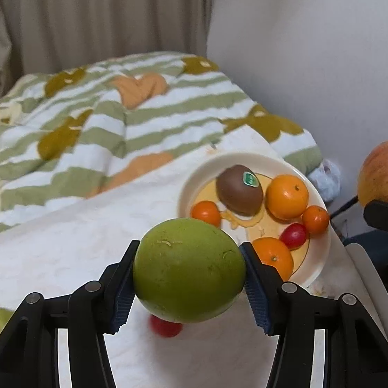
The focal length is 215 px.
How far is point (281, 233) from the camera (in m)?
0.255
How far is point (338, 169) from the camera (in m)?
0.667
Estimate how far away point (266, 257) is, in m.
0.190
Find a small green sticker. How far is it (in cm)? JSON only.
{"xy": [250, 179], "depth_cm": 24.6}
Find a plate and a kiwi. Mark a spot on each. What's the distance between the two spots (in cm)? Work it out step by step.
Plate: at (194, 184), depth: about 26.6 cm
Kiwi: at (239, 194), depth: about 24.3 cm
Gap across the image: about 5.4 cm
Depth gap = 26.6 - 24.3 = 2.3 cm
Total distance = sqrt(gap across the image^2 + depth gap^2) = sqrt(5.4^2 + 2.3^2) = 5.9 cm
